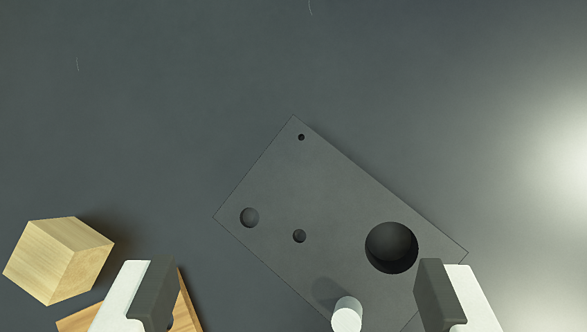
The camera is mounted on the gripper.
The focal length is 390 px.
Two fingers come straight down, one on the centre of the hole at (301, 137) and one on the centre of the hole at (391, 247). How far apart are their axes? 8.5cm
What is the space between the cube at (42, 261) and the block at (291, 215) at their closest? 10.2cm
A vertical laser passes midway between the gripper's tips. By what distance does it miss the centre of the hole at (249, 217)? 5.3cm
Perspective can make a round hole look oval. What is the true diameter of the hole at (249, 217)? 1.3cm
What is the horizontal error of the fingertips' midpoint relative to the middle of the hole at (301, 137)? 6.0cm
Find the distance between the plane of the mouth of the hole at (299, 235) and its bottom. 0.8cm
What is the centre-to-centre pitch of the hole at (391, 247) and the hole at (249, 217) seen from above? 8.8cm
